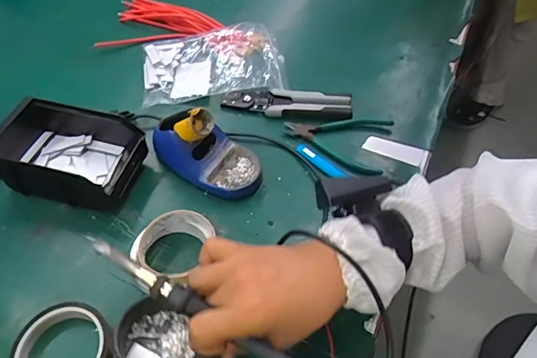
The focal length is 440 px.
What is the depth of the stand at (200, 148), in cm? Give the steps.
Edges: (164, 118), (249, 196)
Actual span: about 15.0 cm
Span in pixels = sqrt((249 - 164)^2 + (196 - 118)^2) = 115 px
Distance from the camera = focal length * actual span / span in pixels = 440 * 15.0 / 115 = 57.4 cm
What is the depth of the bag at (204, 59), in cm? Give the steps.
Edges: (143, 76), (282, 56)
Actual span: about 23.5 cm
Span in pixels = sqrt((282 - 143)^2 + (76 - 56)^2) = 140 px
Distance from the camera = focal length * actual span / span in pixels = 440 * 23.5 / 140 = 73.9 cm
